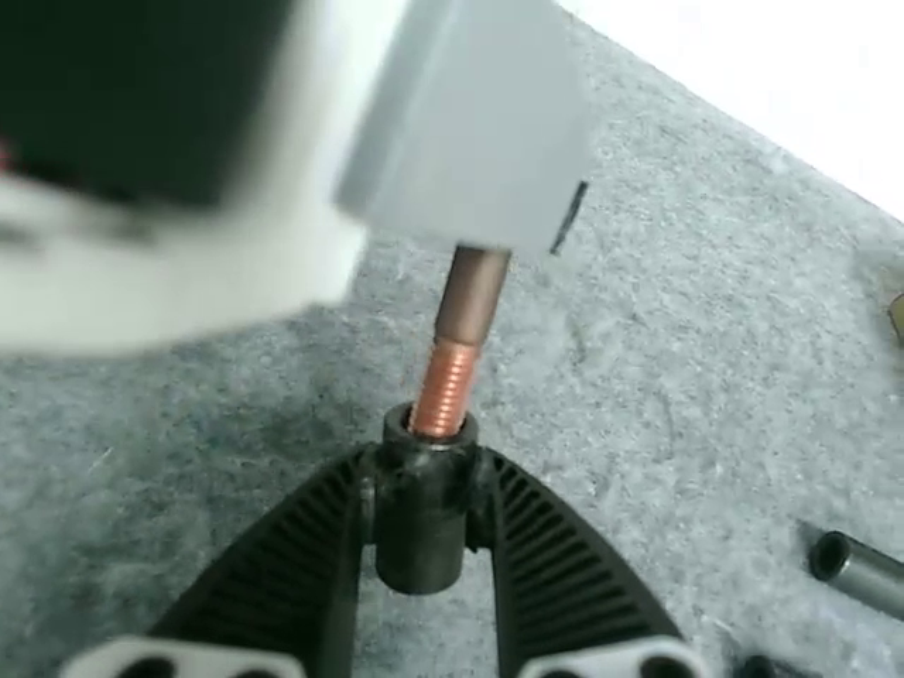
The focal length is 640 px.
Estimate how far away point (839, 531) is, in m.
0.21
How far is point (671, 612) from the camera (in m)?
0.19
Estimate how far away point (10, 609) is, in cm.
13.8
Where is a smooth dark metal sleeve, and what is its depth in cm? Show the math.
Position in the image: (845, 564)
Opposite edges: (852, 595), (874, 549)
Apparent size = sqrt((874 - 852)**2 + (595 - 549)**2) = 51 px
Real size ~ 1.6 cm
Distance = focal length * real size / apparent size = 640 * 1.6 / 51 = 20.1 cm
